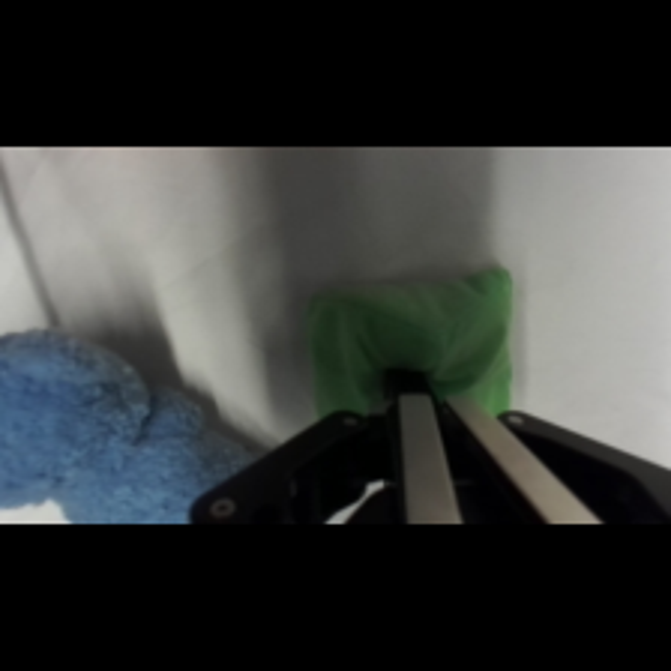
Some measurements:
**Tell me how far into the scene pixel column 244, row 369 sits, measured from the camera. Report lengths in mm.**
178 mm

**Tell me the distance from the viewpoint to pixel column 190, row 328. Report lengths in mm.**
171 mm

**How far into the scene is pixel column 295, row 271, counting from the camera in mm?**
168 mm

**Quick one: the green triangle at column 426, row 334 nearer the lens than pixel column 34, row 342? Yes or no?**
No

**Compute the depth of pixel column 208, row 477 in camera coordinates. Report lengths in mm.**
150 mm

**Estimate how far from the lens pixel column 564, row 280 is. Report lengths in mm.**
178 mm

